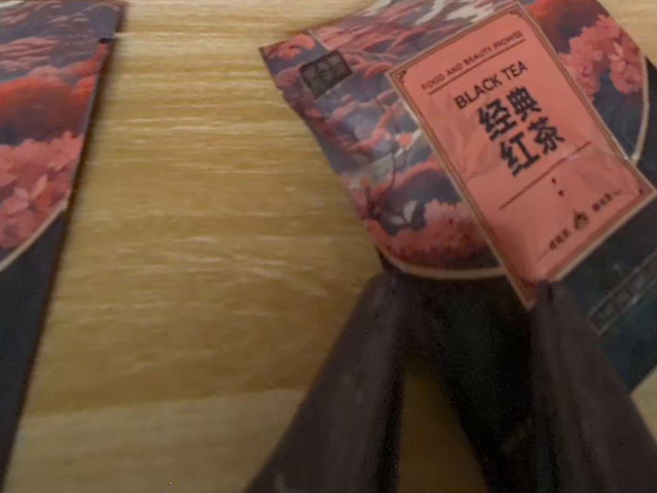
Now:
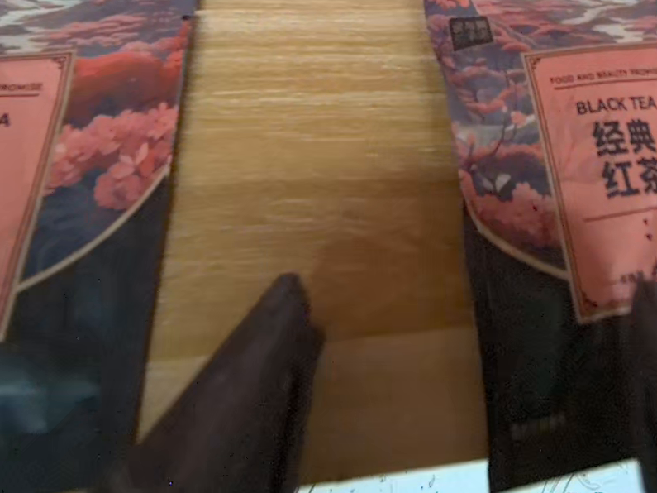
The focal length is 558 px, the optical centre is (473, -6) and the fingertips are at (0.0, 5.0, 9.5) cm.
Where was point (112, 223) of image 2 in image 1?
out of view
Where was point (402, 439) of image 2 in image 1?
out of view
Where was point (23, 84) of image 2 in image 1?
out of view
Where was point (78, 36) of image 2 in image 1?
out of view
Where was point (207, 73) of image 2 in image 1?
[121, 99]
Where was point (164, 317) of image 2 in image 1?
[45, 367]
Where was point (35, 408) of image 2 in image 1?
out of view
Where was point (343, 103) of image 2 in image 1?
[263, 133]
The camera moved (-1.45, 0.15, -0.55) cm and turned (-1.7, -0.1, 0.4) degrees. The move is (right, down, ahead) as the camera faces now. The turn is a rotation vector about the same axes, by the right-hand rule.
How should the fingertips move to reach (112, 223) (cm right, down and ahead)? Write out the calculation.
Match in image 1: out of view, so can't triangulate
Depth by eye ~ 10.0 cm
Right of the camera ~ -6.4 cm
Down from the camera ~ 3.9 cm
Offset = (right, down, depth) - fingertips = (-6.4, 3.9, 10.0) - (0.0, 5.0, 9.5) = (-6.4, -1.1, 0.5) cm
Between the fingers? no
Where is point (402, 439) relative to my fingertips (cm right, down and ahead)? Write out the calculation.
Match in image 1: out of view, so can't triangulate
Depth by eye ~ 8.9 cm
Right of the camera ~ -1.1 cm
Down from the camera ~ 6.7 cm
Offset = (right, down, depth) - fingertips = (-1.1, 6.7, 8.9) - (0.0, 5.0, 9.5) = (-1.1, 1.7, -0.6) cm
Between the fingers? maybe
